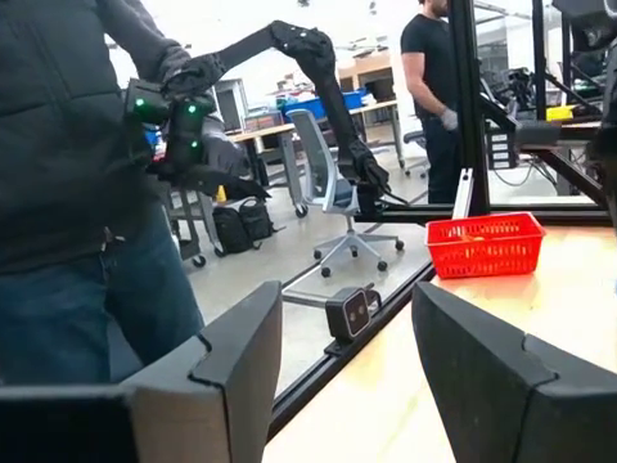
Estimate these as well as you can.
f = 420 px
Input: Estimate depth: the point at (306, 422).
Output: 367 millimetres
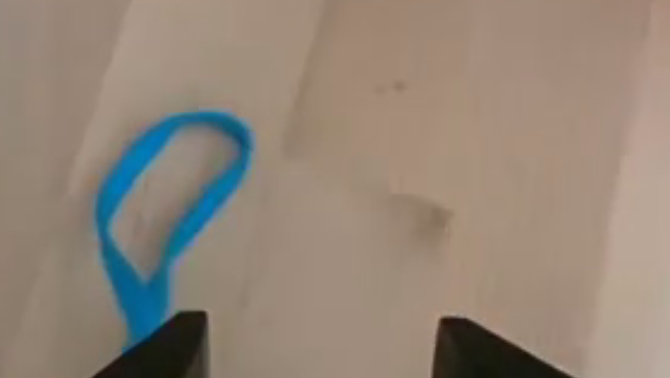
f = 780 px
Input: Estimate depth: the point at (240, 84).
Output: 201 millimetres
